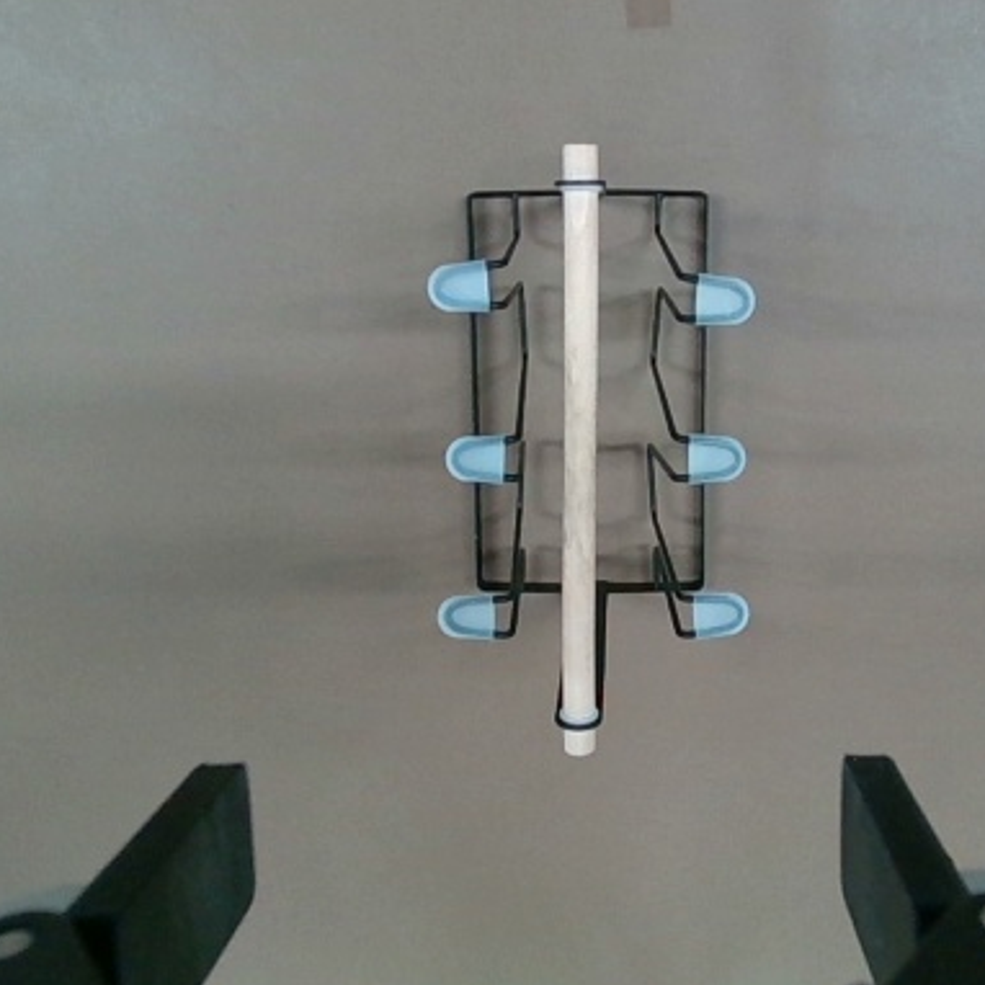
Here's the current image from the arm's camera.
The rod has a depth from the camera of 38.8 cm.
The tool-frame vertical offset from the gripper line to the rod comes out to 13.6 cm up.
